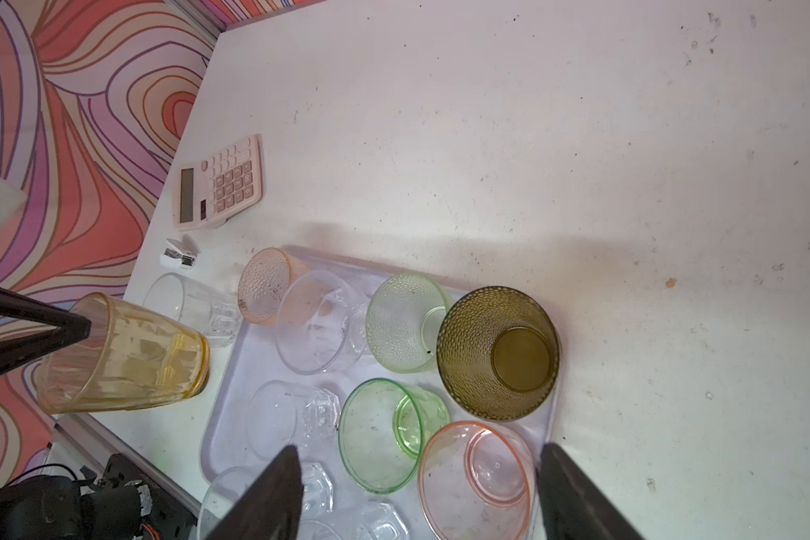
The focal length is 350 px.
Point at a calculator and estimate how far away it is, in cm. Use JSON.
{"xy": [218, 185], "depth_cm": 54.2}
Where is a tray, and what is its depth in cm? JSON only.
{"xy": [257, 365], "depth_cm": 43.9}
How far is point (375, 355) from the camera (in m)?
0.279
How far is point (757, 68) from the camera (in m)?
0.282
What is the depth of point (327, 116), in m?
0.503
